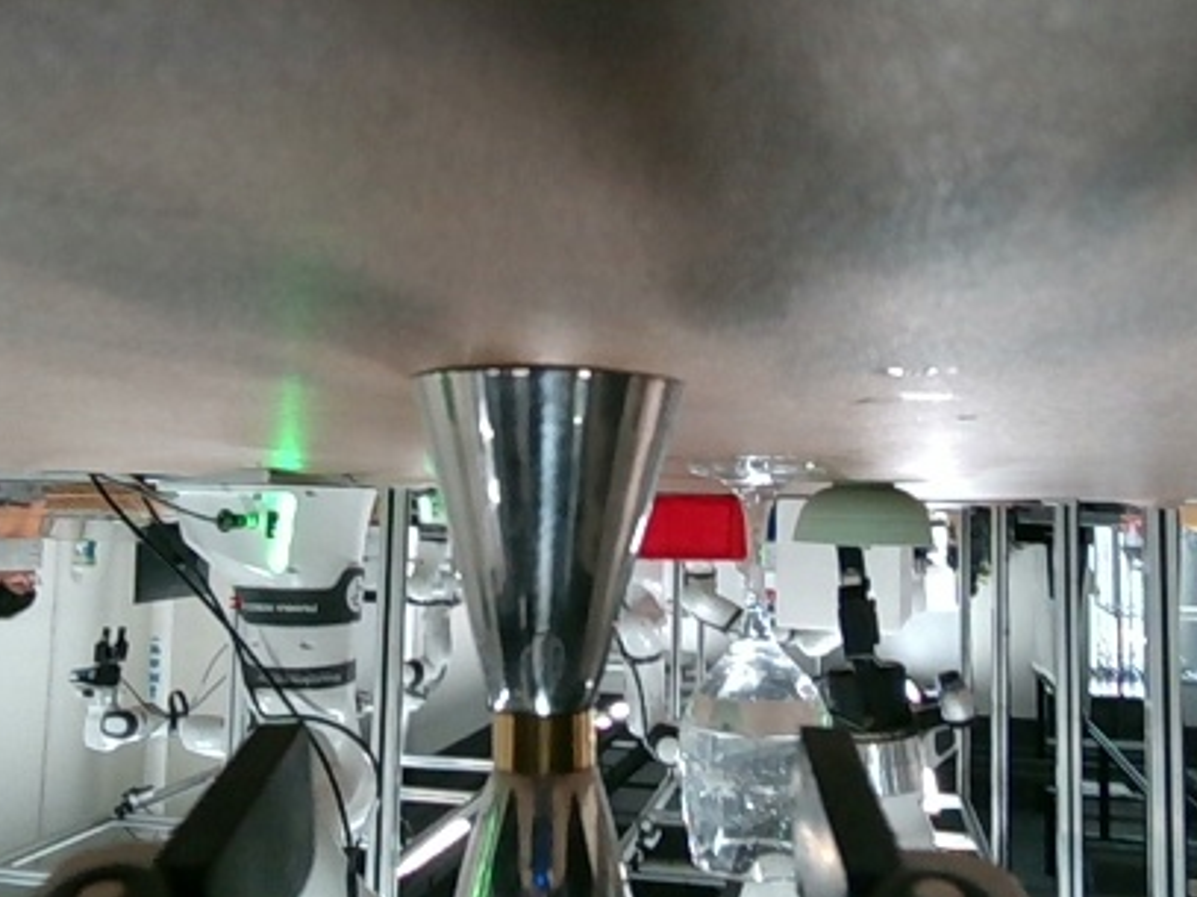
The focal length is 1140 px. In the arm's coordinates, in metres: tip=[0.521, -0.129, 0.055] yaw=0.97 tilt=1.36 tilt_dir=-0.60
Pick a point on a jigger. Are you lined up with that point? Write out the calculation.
Jigger: pixel (539, 695)
Going straight down, the gripper lands at: (550, 724)
Error right in the picture ≈ -0.002 m
Error up in the picture ≈ 0.005 m
Picture right, in the arm's axes = (cos(yaw), sin(yaw)) = (cos(0.97), sin(0.97)) = (0.565, 0.825)
Picture up, in the arm's axes = (-sin(yaw), cos(yaw)) = (-0.825, 0.565)
Move = error right × picture right + error up × picture up = -0.002 × (0.565, 0.825) + 0.005 × (-0.825, 0.565) = (-0.005, 0.001) m
Target = tip + move = (0.521, -0.129) + (-0.005, 0.001) = (0.516, -0.128) m
Distance to move = √((-0.005)² + 0.001²) = 0.005 m
Lined up (within 0.02 m)? 0.005 < 0.02, so yes
